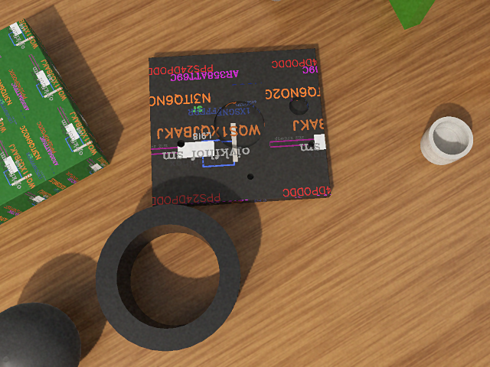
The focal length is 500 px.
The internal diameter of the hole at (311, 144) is 0.5 centimetres.
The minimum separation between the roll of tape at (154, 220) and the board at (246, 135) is 0.6 centimetres.
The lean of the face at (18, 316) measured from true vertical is 41°.
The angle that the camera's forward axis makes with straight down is 13°.
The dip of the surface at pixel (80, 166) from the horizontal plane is 89°.
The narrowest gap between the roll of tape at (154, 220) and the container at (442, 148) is 18.5 centimetres.
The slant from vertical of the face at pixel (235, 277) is 90°.
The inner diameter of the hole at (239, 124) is 4.4 centimetres.
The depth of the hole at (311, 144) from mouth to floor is 0.6 centimetres.
